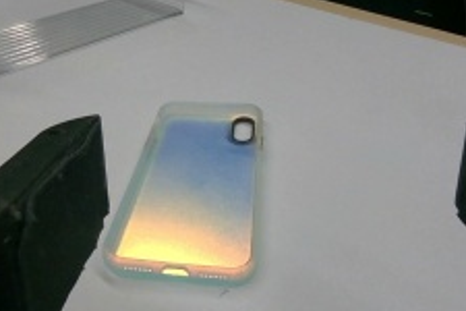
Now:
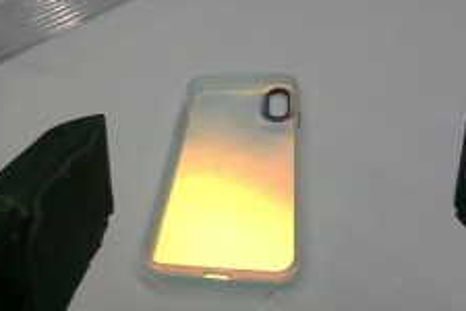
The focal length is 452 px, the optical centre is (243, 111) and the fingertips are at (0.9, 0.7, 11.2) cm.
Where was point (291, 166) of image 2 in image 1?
[252, 181]
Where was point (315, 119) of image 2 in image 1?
[277, 144]
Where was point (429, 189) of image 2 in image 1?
[383, 205]
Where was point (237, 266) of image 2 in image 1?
[195, 262]
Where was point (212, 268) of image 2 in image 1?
[171, 262]
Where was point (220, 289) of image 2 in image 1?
[177, 284]
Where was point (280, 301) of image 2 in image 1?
[235, 297]
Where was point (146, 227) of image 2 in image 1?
[109, 227]
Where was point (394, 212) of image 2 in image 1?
[348, 222]
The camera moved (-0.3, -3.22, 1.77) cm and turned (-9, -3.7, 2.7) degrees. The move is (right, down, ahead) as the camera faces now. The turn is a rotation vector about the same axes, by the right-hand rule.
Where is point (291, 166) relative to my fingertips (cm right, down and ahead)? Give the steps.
In image 1: (252, 181)
Lens distortion: small
With the camera's turn undone = (252, 181) rotated by (9, 3.7, -2.7) degrees = (283, 108)
Parallax in y = 108 - 166 = -58 px
Pixels from centre = 108 - 111 = -3 px
Depth = (focal length * move down - pixels from centre * move ahead) / parallax = (452 * (-3.22) - (-3) * 1.77) / (-58) = (-1455.44 - (-5.31)) / (-58) = -1450.13 / (-58) = 25.0 cm
Right of the camera = (x - centre x) * depth / focal length = (291 - 243) * 25.0 / 452 = 2.7 cm
Down from the camera = (y - centre y) * depth / focal length = (166 - 111) * 25.0 / 452 = 3.0 cm
Offset = (right, down, depth) - fingertips = (2.7, 3.0, 25.0) - (0.9, 0.7, 11.2) = (1.8, 2.3, 13.8) cm
If I closed now, would that point be between the fingertips? no
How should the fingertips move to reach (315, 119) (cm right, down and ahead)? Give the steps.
In image 1: (277, 144)
Lens distortion: small
With the camera's turn undone = (277, 144) rotated by (9, 3.7, -2.7) degrees = (306, 70)
Parallax in y = 70 - 119 = -49 px
Pixels from centre = 70 - 111 = -41 px
Depth = (focal length * move down - pixels from centre * move ahead) / parallax = (452 * (-3.22) - (-41) * 1.77) / (-49) = (-1455.44 - (-72.57)) / (-49) = -1382.87 / (-49) = 28.2 cm
Right of the camera = (x - centre x) * depth / focal length = (315 - 243) * 28.2 / 452 = 4.5 cm
Down from the camera = (y - centre y) * depth / focal length = (119 - 111) * 28.2 / 452 = 0.5 cm
Offset = (right, down, depth) - fingertips = (4.5, 0.5, 28.2) - (0.9, 0.7, 11.2) = (3.6, -0.2, 17.0) cm
If I closed now, would that point be between the fingertips? no
